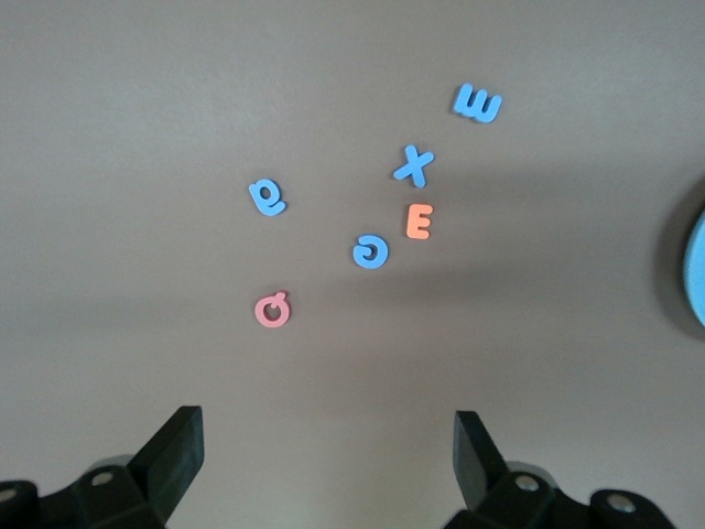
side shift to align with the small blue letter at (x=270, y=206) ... Left by 0.068 m
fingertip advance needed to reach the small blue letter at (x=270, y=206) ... 0.233 m
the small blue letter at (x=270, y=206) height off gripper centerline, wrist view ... Up by 0.099 m
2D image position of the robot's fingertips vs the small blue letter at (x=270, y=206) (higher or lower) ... Lower
